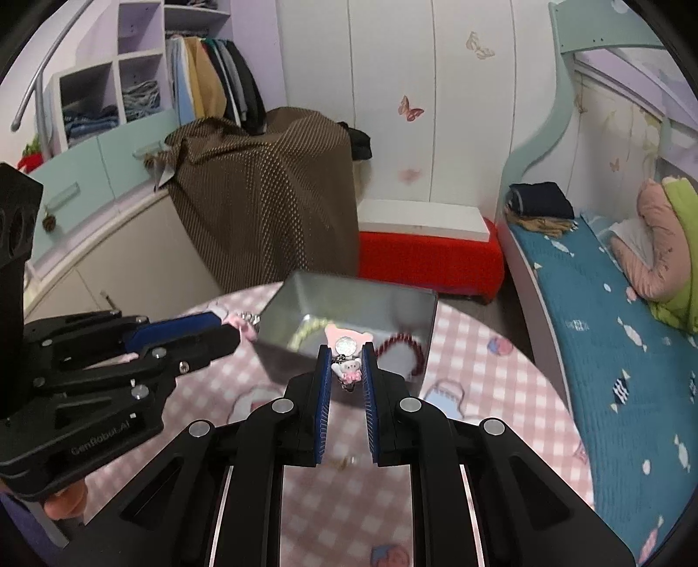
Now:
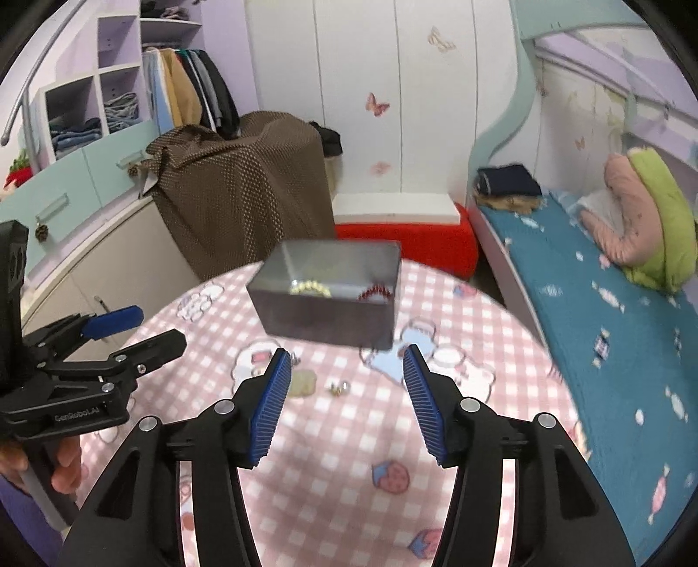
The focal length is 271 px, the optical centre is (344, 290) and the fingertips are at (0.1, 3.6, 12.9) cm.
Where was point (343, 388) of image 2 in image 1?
[351, 461]
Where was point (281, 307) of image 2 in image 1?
[282, 357]
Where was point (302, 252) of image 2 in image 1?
[317, 282]
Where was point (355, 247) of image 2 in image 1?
[383, 287]
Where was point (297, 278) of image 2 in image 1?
[310, 312]
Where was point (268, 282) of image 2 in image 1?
[277, 312]
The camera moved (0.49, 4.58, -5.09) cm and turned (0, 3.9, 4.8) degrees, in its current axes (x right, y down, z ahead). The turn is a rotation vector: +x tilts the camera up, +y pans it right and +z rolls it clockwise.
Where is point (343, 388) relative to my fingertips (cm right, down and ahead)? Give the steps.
Match in image 1: (351, 461)
Lens distortion: too large to triangulate
Estimated depth ≈ 23.9 cm
Right of the camera ≈ -0.1 cm
Down from the camera ≈ 9.1 cm
Offset = (right, down, depth) - fingertips = (-0.1, 9.1, 23.9) - (0.1, 3.6, 12.9) = (-0.2, 5.5, 11.0) cm
Between the fingers? no
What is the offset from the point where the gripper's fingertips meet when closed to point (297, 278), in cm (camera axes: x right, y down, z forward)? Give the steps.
Match in image 1: (310, 312)
Lens distortion: small
Corrected for the turn = (310, 312) rotated by (0, -3.9, -4.8) degrees = (293, 316)
Shift in y = 316 - 278 = 38 px
Pixels from centre = 316 - 290 = 26 px
Depth = (focal length * move down - pixels from centre * move ahead) / shift = (271 * 4.58 - 26 * (-5.09)) / 38 = (1241.18 - (-132.34)) / 38 = 1373.52 / 38 = 36.1 cm
Right of the camera = (x - centre x) * depth / focal length = (297 - 344) * 36.1 / 271 = -6.3 cm
Down from the camera = (y - centre y) * depth / focal length = (278 - 290) * 36.1 / 271 = -1.6 cm
Offset = (right, down, depth) - fingertips = (-6.3, -1.6, 36.1) - (0.1, 3.6, 12.9) = (-6.4, -5.2, 23.2) cm
Between the fingers? no
